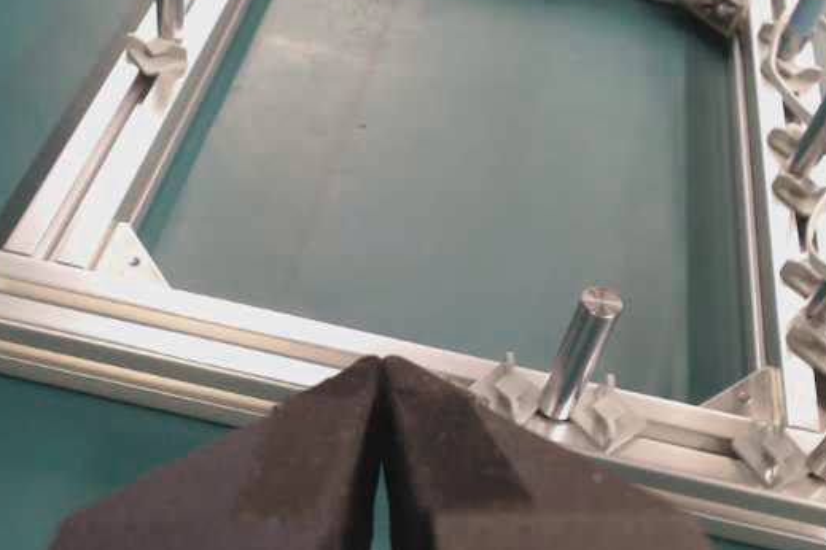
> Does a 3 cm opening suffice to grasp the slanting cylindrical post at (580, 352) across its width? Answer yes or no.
yes
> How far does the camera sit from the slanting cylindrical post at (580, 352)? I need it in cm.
~30.4 cm
